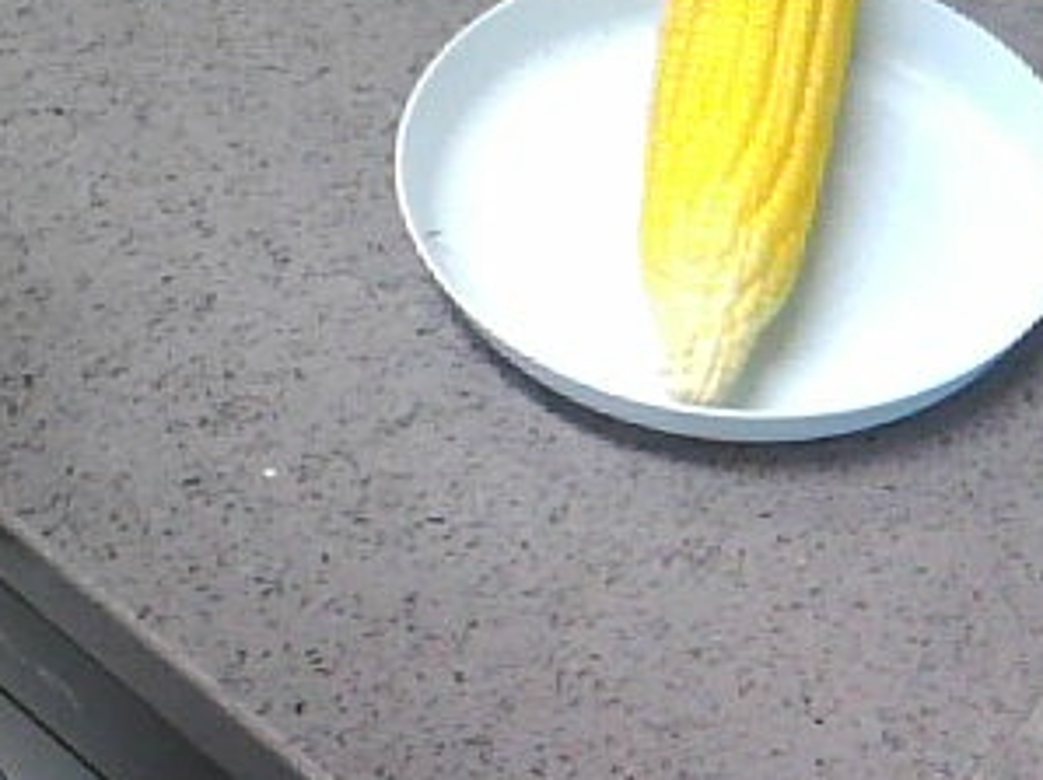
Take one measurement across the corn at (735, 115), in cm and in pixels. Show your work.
Real size ≈ 4.6 cm
Edge pixels: (656, 101), (832, 134)
Size in pixels = √((832 - 656)² + (134 - 101)²) = 179 px
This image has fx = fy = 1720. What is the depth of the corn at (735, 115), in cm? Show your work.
Distance = focal length × real size / size in pixels = 1720 × 4.6 / 179 = 44.2 cm
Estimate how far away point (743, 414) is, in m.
0.409
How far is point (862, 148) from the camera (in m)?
0.492
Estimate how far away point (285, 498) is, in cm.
41.0
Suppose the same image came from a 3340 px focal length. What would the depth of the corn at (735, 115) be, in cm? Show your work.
Distance = focal length × real size / size in pixels = 3340 × 4.6 / 179 = 85.8 cm
